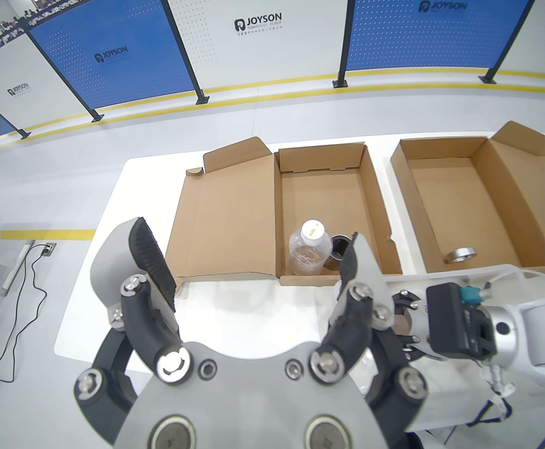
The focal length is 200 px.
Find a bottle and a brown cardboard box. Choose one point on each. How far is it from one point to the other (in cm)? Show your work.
Bottle: pixel (311, 245), depth: about 28.4 cm
Brown cardboard box: pixel (241, 208), depth: about 47.0 cm
Offset in the image plane: about 13.2 cm
Depth offset = 47.0 - 28.4 = 18.6 cm
Total distance = sqrt(offset in the image plane^2 + depth offset^2) = sqrt(13.2^2 + 18.6^2) = 22.8 cm
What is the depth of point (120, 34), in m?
1.728
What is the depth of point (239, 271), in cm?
40.1
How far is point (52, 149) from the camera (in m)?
2.307
